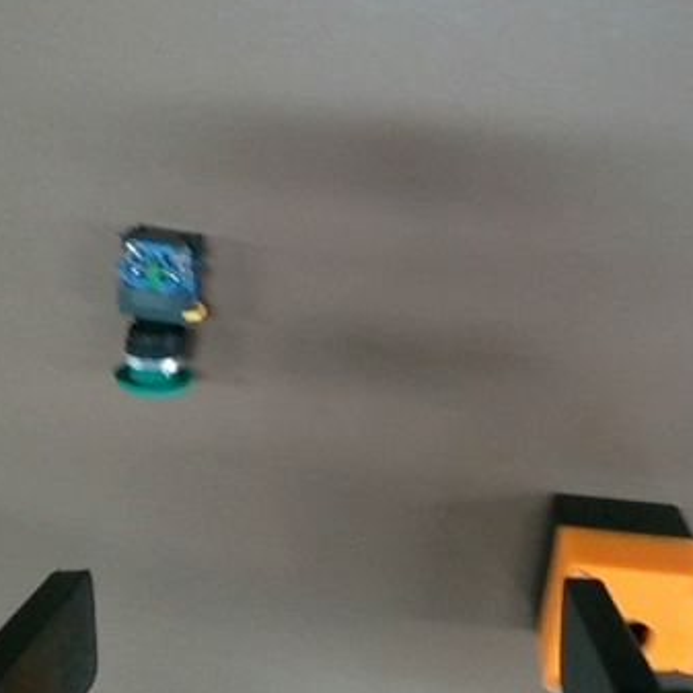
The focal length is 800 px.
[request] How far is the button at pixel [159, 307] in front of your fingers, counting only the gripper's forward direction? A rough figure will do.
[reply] 22 cm.
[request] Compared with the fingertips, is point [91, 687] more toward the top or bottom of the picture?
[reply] Bottom.
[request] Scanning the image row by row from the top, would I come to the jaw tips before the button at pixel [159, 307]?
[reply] No.
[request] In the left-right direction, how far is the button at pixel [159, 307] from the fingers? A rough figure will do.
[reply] Left by 9 cm.
